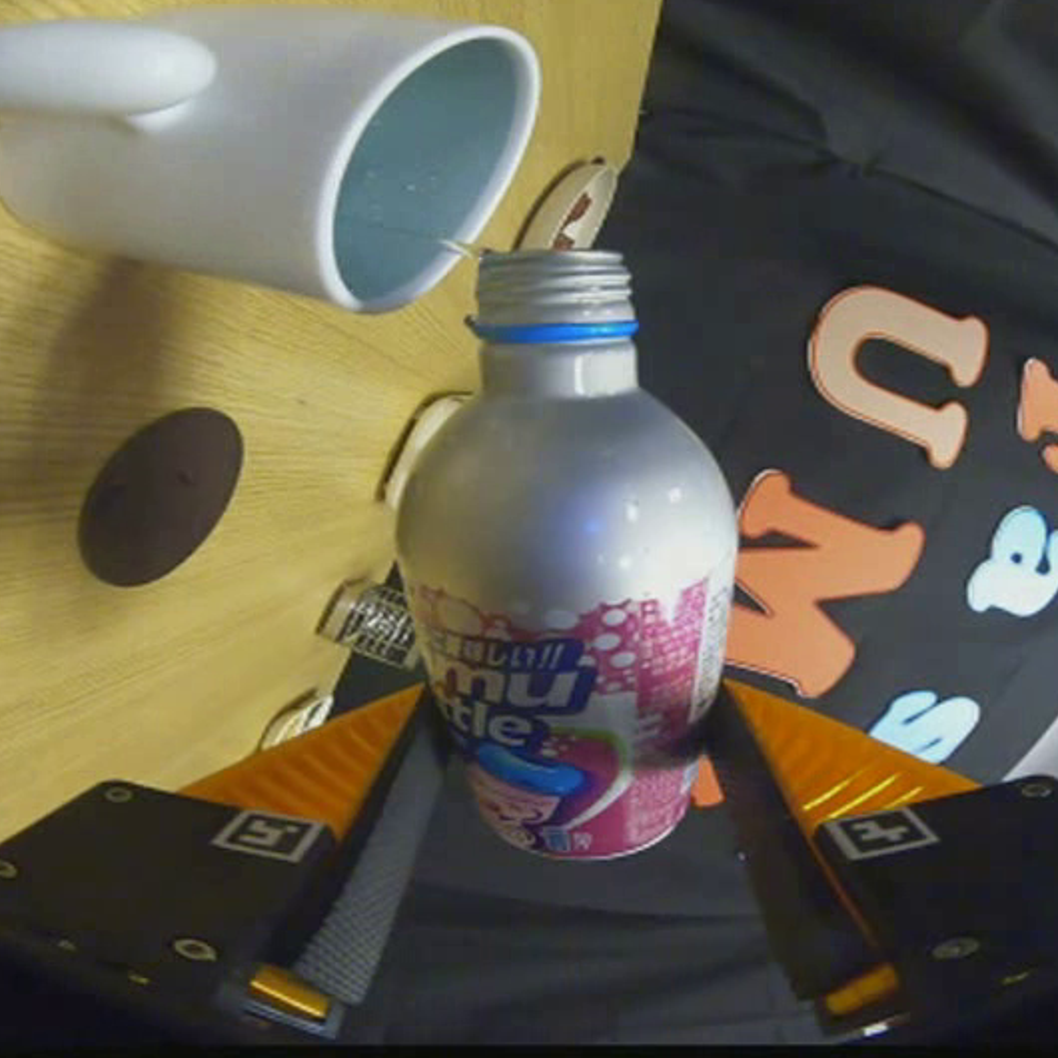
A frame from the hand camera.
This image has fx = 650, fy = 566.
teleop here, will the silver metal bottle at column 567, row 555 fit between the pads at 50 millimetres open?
No

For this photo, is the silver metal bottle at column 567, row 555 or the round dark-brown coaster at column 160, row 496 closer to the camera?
The silver metal bottle

